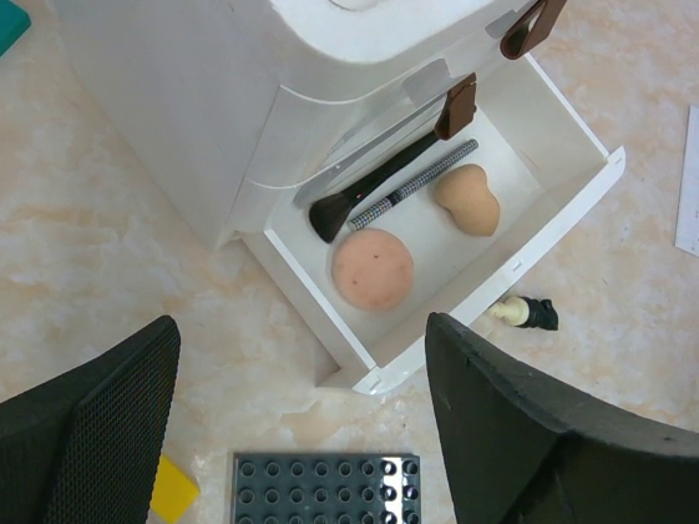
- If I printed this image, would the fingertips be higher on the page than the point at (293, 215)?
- No.
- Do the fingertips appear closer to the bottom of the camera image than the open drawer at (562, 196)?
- Yes.
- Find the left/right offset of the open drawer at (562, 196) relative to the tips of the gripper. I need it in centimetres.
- 18.9 centimeters right.
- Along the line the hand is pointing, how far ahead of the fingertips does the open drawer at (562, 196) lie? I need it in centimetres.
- About 20.3 centimeters.
